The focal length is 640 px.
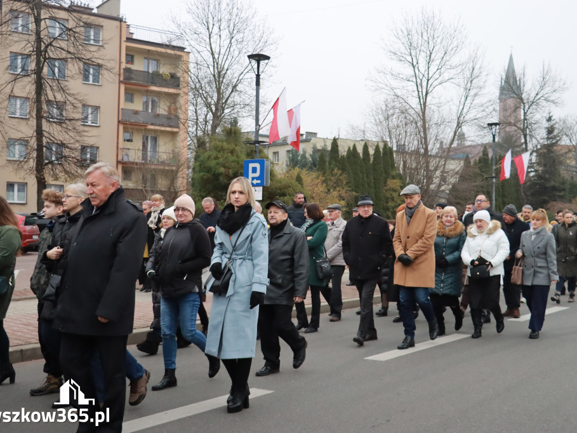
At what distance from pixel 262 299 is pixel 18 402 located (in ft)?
7.67

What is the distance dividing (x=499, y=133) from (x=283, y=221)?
5260cm

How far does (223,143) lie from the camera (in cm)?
2309

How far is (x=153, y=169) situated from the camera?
34.1 metres

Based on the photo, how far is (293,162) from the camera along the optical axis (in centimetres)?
4990

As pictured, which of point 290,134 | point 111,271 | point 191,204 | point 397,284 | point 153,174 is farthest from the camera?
point 153,174

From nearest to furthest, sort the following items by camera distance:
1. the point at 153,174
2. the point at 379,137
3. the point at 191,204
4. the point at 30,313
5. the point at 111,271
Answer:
the point at 111,271 → the point at 191,204 → the point at 30,313 → the point at 153,174 → the point at 379,137

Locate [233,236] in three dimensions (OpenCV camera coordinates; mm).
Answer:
(-466, 171, 5513)

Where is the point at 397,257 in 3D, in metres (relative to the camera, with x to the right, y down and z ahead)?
(1.41, 0.53, 8.38)

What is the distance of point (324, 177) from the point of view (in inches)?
1428

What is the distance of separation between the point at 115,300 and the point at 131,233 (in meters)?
0.45

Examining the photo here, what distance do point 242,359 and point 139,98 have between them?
4570 centimetres

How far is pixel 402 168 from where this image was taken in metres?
41.2

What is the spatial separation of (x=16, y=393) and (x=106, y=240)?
2686 mm

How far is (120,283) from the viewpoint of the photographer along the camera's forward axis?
4.13 meters

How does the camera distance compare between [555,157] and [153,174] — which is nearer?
[153,174]

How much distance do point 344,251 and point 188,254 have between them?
3336mm

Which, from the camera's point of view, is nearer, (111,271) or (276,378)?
(111,271)

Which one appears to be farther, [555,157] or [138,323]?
[555,157]

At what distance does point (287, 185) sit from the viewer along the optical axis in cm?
2405

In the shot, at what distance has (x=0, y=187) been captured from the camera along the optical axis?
132 ft

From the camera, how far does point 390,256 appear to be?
8627 mm

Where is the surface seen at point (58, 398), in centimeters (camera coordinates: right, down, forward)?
(-208, 164, 584)
